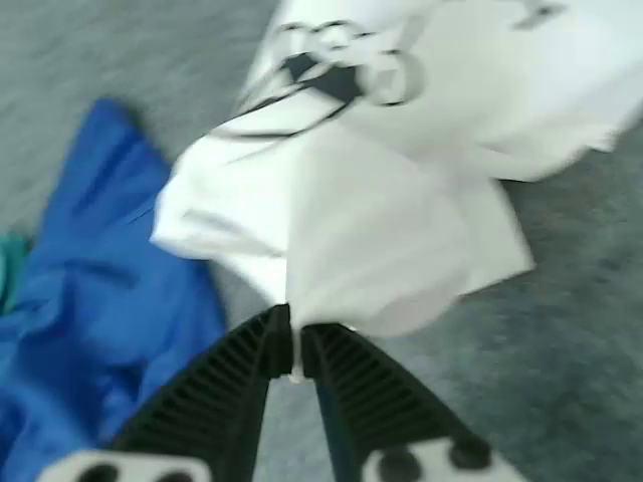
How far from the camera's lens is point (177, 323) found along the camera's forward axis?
26.3 cm

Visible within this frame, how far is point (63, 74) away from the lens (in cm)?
30.3

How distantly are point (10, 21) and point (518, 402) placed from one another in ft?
1.33

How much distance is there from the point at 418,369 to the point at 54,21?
323 millimetres

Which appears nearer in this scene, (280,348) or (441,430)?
(441,430)

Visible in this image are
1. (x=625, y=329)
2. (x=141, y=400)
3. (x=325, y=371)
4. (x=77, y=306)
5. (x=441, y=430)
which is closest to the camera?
(x=441, y=430)

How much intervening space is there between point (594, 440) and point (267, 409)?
0.569 ft

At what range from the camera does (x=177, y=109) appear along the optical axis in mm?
283

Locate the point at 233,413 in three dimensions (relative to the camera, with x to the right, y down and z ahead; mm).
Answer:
(-17, 33, 89)

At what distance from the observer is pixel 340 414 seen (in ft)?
0.29

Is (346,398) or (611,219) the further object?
(611,219)

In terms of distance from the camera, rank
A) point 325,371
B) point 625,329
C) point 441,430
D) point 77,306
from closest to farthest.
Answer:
point 441,430 → point 325,371 → point 625,329 → point 77,306

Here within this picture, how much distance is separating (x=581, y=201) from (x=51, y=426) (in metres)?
0.30

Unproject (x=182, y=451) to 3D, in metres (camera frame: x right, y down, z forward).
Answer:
(-0.024, 0.037, 0.080)

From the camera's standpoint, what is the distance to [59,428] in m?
0.24

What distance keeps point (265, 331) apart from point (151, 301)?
172 millimetres

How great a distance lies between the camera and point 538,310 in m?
0.23

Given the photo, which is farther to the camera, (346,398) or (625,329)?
(625,329)

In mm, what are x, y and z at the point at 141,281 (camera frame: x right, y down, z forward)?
(-106, 23, 270)

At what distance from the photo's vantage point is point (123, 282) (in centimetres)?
27.4

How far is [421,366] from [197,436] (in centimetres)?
18.5

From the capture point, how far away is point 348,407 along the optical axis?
0.300ft

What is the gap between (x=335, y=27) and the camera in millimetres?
248
